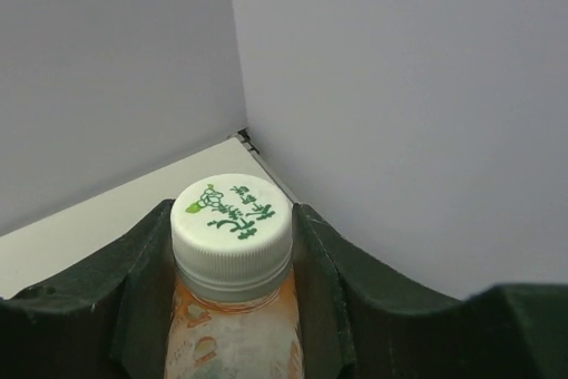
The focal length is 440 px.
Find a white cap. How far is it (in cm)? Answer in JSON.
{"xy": [232, 241], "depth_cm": 10.2}
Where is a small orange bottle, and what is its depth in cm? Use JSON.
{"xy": [235, 352], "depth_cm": 11.0}
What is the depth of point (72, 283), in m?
0.08
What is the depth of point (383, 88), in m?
0.48
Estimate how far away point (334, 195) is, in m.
0.67
